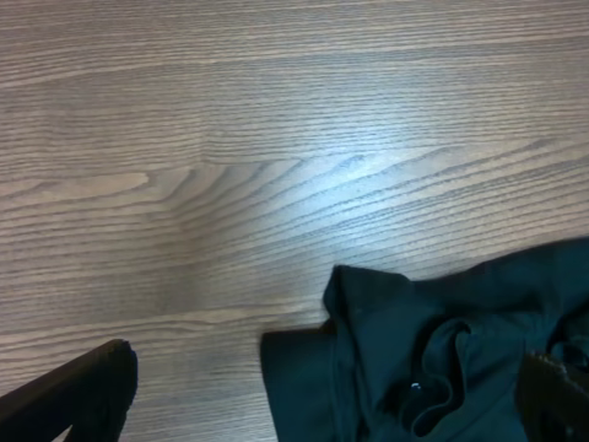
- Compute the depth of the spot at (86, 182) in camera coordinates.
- Somewhere near 34.9 cm.
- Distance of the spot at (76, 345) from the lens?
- About 34.8 cm from the camera.
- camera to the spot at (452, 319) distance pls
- 31.9 cm, roughly.
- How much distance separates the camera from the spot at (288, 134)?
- Roughly 35.3 cm from the viewpoint.
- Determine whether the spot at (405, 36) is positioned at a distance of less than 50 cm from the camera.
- Yep.
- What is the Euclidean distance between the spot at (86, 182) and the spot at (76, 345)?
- Best guess: 13.7 cm.
